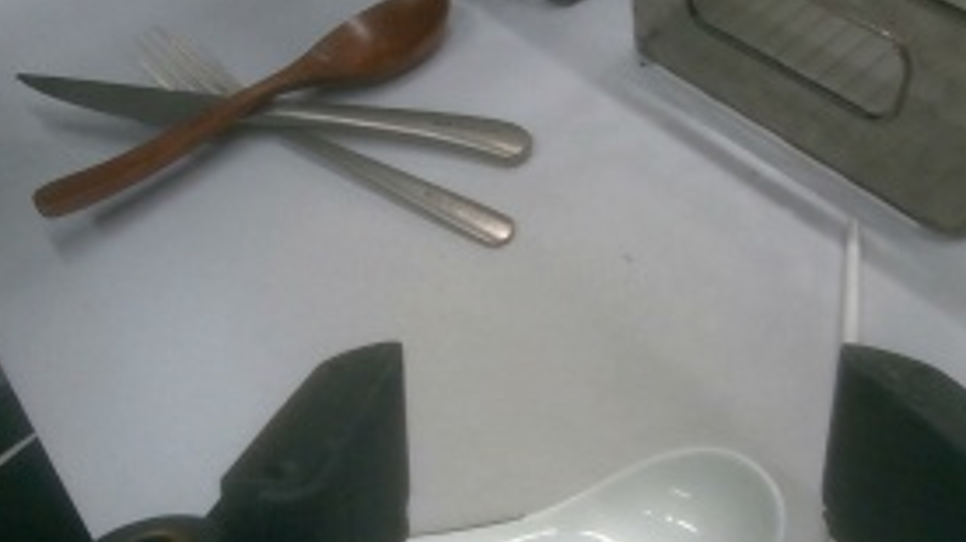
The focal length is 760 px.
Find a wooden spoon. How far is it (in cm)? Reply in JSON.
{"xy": [393, 36], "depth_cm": 31.5}
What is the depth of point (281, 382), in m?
0.254
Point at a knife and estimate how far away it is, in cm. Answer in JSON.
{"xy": [148, 106], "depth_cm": 31.8}
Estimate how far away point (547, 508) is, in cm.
20.7
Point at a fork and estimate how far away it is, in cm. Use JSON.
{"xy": [180, 68], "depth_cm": 34.1}
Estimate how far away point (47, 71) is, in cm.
35.8
